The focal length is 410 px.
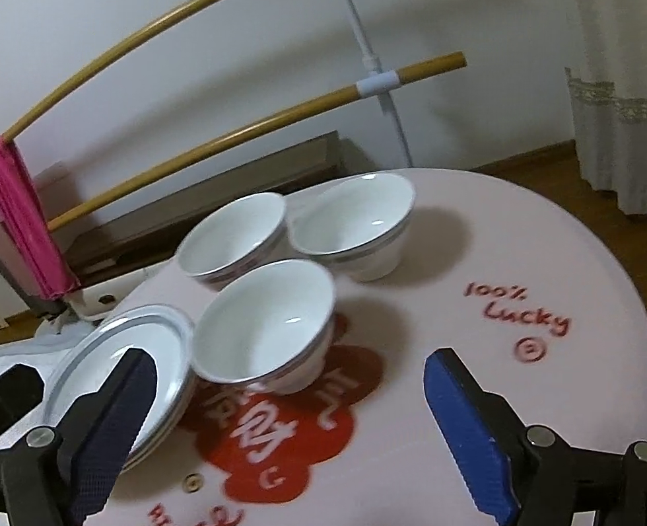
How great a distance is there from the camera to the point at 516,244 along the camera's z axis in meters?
0.316

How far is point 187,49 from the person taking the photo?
1.300 metres

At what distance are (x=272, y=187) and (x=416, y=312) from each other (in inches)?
42.88

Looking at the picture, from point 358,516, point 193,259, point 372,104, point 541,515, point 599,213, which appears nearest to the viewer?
point 541,515

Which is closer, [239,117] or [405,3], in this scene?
[405,3]

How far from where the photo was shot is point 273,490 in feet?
0.763

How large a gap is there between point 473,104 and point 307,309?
55.73 inches

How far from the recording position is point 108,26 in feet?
3.936

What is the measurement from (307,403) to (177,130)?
4.892ft

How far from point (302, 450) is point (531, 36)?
1.598 meters

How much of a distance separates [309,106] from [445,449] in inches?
43.56

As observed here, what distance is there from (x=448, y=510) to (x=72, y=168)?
1.975 m

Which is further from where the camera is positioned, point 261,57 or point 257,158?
point 257,158

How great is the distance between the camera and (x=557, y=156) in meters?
1.492

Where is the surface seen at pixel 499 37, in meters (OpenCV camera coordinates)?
(0.676, -0.822, 1.245)

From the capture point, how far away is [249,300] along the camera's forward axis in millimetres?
327

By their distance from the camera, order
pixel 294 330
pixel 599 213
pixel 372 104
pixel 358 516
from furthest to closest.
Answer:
pixel 372 104
pixel 599 213
pixel 294 330
pixel 358 516

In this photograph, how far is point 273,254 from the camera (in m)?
0.364

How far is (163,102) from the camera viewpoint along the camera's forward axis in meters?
1.430

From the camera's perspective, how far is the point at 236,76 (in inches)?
53.99

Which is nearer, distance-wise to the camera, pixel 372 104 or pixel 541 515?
pixel 541 515

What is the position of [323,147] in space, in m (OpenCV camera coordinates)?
(0.002, -0.415, 1.431)

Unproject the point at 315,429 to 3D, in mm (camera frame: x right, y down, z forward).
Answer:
(-4, 114, 261)
